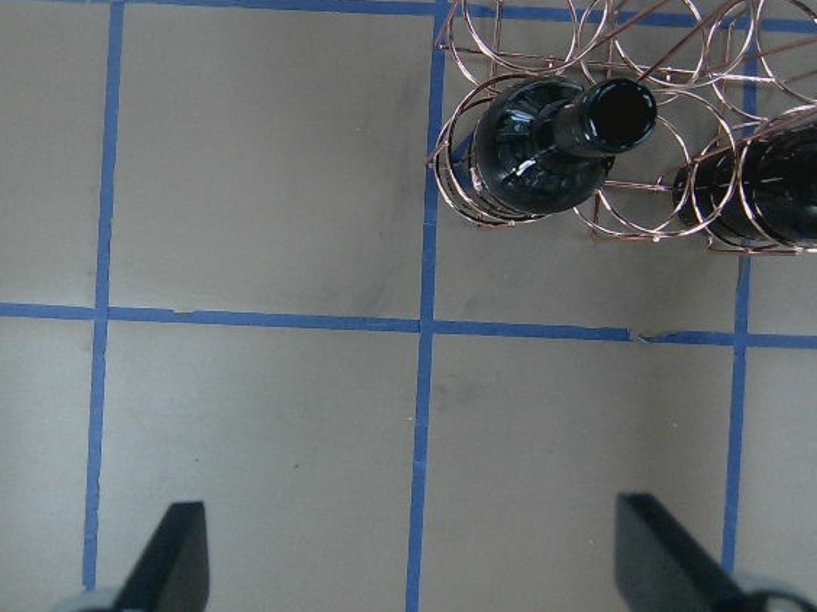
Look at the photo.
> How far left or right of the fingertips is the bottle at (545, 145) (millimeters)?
Right by 74 millimeters
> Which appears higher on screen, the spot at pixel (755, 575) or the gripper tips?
The gripper tips
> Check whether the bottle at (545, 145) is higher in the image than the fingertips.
Yes
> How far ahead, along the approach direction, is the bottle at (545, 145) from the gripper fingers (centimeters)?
About 16 centimeters
